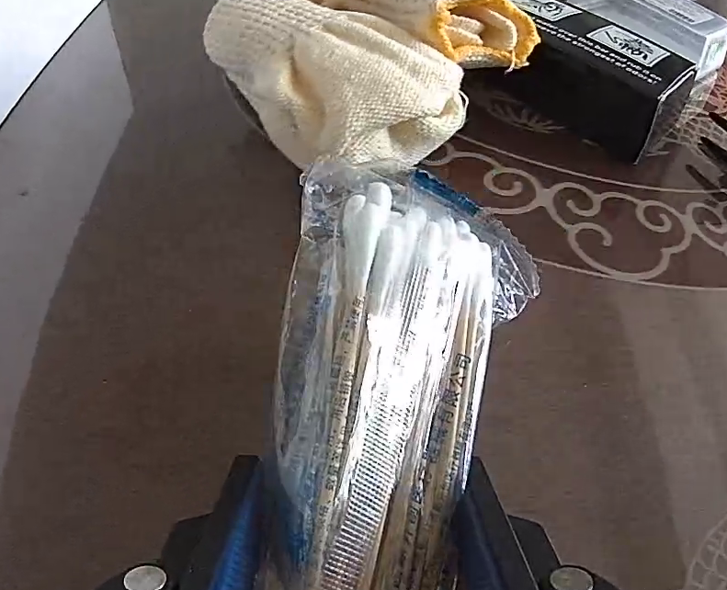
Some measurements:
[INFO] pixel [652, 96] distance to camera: 18.3 centimeters
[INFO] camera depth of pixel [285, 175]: 19.8 centimeters
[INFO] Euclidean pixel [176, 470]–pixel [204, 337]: 4.0 centimeters
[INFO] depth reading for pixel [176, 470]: 13.0 centimeters
